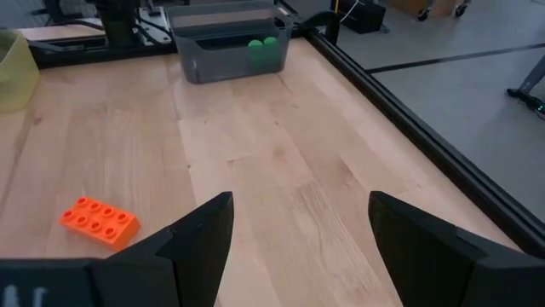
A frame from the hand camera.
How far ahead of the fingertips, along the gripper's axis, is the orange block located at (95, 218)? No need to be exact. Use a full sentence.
Counting only the direction the gripper points, the orange block located at (95, 218) is ahead of the jaw tips by 5 inches.
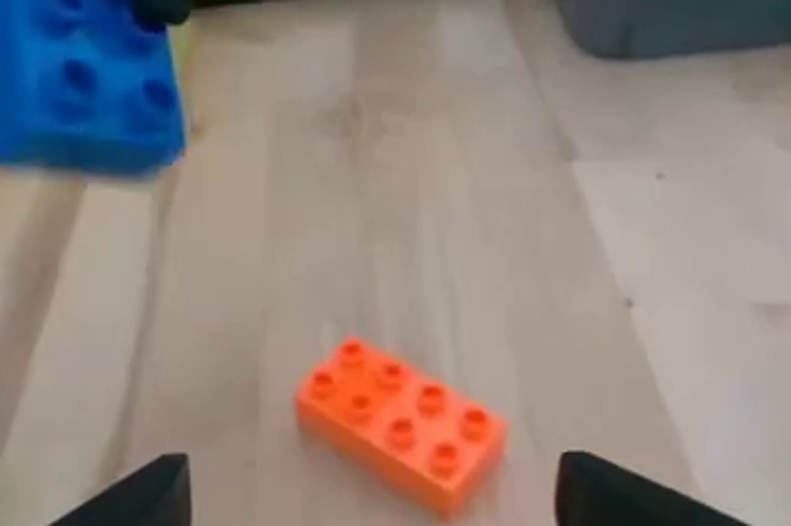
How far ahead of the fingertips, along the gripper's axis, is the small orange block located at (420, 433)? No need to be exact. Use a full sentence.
Counting only the direction the gripper points, the small orange block located at (420, 433) is ahead of the jaw tips by 4 inches.
